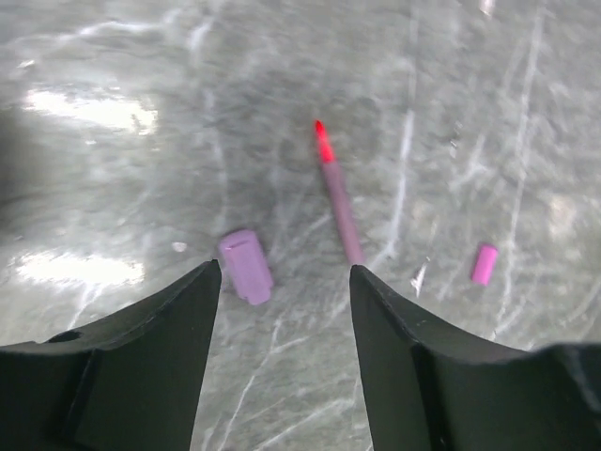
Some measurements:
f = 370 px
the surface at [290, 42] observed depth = 0.212 m
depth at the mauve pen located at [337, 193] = 0.239 m
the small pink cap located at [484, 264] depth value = 0.289 m
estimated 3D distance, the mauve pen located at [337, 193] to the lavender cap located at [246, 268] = 0.076 m
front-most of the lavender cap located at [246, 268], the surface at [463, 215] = the lavender cap located at [246, 268]
